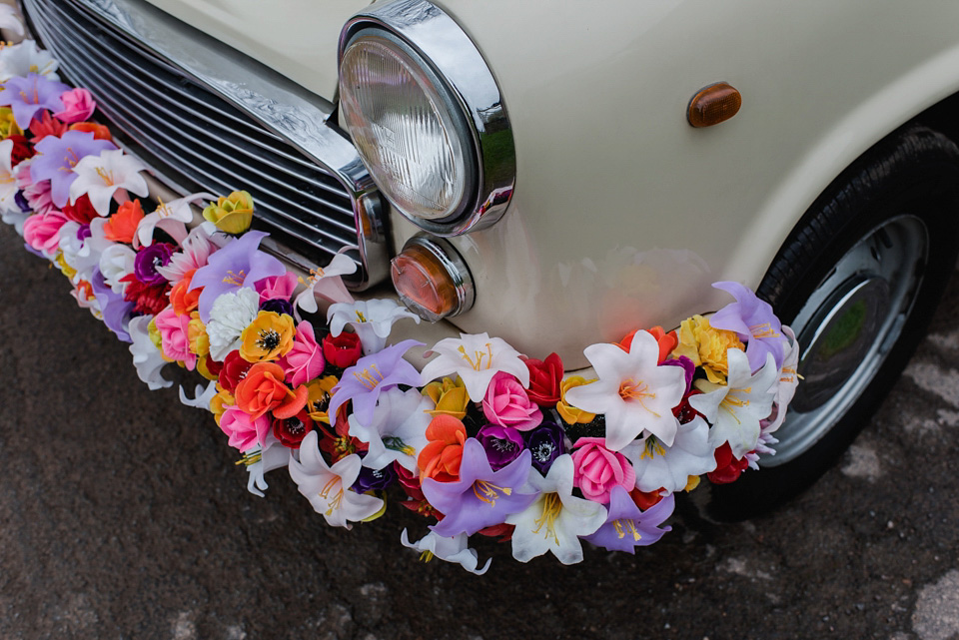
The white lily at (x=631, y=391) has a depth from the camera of 86.7 cm.
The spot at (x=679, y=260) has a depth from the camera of 89.6 cm.
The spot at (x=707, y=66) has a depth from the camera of 81.9 cm.
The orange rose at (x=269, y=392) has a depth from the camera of 91.5 cm.
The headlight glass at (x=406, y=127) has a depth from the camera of 82.6 cm.
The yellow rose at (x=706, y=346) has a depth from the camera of 89.5 cm.
